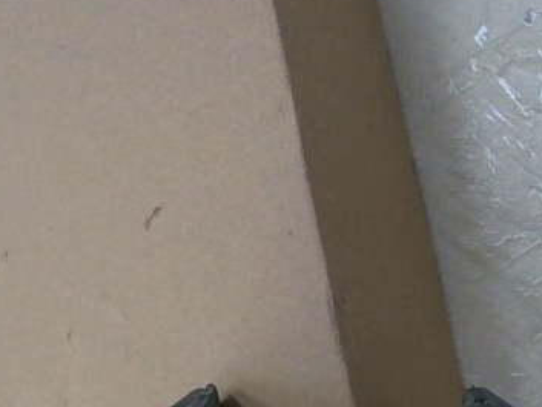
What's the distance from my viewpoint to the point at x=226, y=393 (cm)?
14.8 cm
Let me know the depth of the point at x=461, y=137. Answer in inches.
7.4 in
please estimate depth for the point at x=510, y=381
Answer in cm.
17.2 cm
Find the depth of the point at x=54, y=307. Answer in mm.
183 mm
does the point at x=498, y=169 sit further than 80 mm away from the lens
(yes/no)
yes
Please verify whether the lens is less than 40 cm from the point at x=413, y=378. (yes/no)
yes
